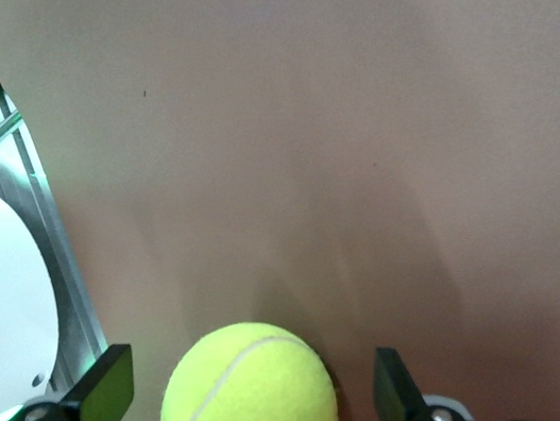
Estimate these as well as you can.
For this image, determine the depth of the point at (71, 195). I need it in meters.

0.236 m.

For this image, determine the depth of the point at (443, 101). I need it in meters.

0.139 m.

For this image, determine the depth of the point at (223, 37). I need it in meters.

0.174 m.

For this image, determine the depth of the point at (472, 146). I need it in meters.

0.137 m.

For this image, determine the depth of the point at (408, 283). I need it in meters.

0.154 m.

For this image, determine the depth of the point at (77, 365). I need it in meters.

0.259 m.

